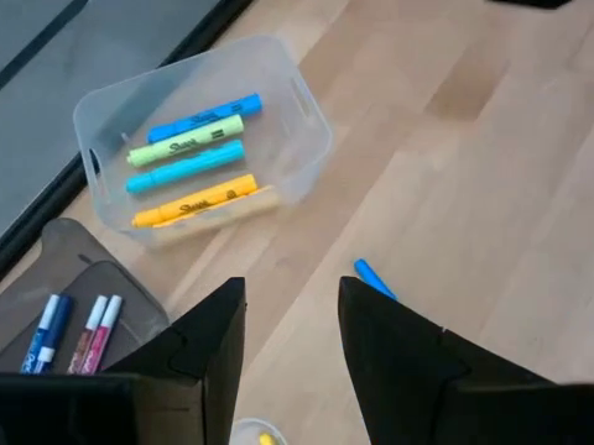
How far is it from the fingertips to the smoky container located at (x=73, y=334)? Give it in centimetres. 31
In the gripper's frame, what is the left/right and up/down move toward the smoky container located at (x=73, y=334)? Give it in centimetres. 16 to the left, 16 down
